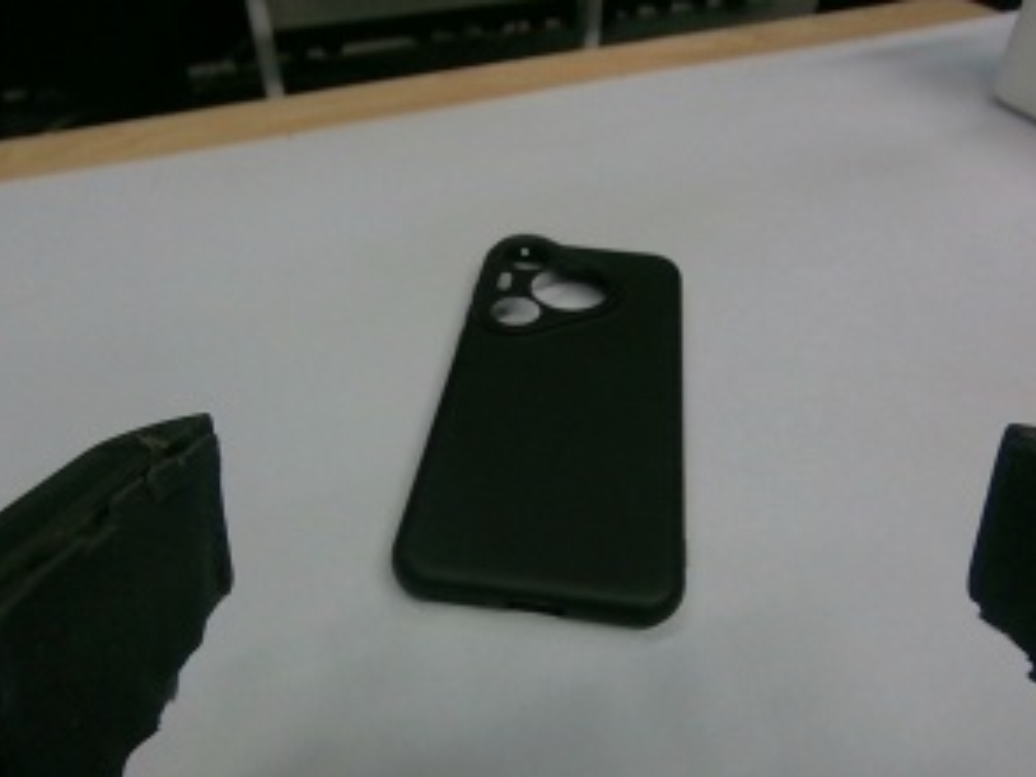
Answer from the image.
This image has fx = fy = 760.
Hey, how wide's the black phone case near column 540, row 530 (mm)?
around 75 mm
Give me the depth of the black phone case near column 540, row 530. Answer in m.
around 0.207 m
